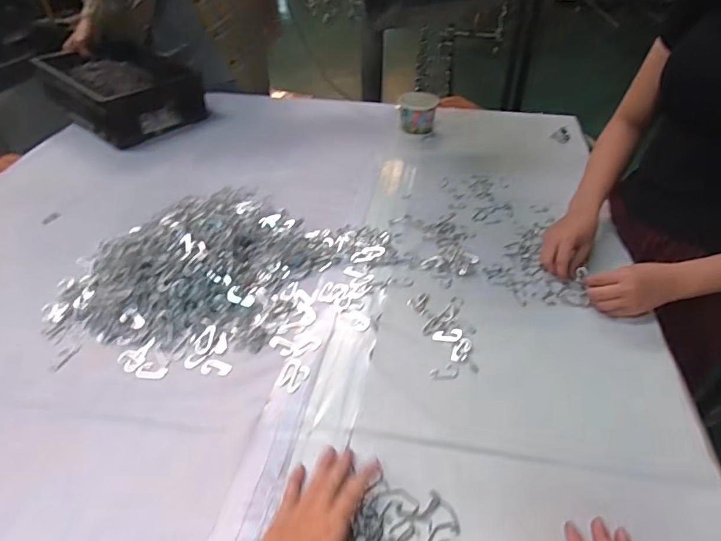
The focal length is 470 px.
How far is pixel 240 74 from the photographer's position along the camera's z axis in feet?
4.473

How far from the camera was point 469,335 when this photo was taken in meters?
0.638

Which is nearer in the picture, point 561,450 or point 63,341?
point 561,450

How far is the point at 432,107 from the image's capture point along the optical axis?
3.555ft

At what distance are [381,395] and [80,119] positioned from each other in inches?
43.14

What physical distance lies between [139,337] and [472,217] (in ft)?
1.918

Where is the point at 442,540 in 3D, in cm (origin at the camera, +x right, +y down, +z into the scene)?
(7.9, 25.9, 44.6)

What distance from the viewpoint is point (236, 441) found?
531 millimetres

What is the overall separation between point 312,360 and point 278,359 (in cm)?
4.5

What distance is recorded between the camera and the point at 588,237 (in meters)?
0.705

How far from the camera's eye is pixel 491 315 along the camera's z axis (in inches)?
26.34

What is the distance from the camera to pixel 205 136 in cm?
119.9

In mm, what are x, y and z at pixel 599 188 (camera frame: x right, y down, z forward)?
(379, -130, 727)

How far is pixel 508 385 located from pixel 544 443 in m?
0.082

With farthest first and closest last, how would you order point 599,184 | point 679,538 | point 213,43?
1. point 213,43
2. point 599,184
3. point 679,538

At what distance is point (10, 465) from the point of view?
1.693 feet

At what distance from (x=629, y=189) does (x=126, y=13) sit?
4.336 ft

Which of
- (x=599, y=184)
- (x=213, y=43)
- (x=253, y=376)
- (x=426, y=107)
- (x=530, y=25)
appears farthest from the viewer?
(x=530, y=25)

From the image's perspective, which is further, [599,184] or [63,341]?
[599,184]

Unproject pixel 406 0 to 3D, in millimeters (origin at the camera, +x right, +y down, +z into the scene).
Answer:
(203, -1167, 2016)

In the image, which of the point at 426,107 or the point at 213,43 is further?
the point at 213,43

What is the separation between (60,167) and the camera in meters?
1.044

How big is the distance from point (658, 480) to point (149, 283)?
0.677 metres
